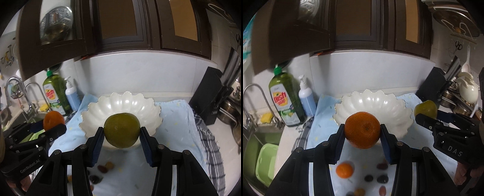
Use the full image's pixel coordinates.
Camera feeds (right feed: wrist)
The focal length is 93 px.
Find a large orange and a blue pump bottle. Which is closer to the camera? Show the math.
Large orange: pixel (362, 129), depth ≈ 9.5 cm
Blue pump bottle: pixel (307, 99), depth ≈ 31.2 cm
Comparison: 9.5 < 31.2
Closer to the camera: large orange
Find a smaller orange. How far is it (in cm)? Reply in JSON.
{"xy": [344, 170], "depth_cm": 17.5}
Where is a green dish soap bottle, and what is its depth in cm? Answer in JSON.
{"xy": [284, 99], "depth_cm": 23.9}
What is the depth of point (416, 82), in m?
0.519
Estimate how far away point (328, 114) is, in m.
0.384
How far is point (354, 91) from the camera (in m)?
0.415
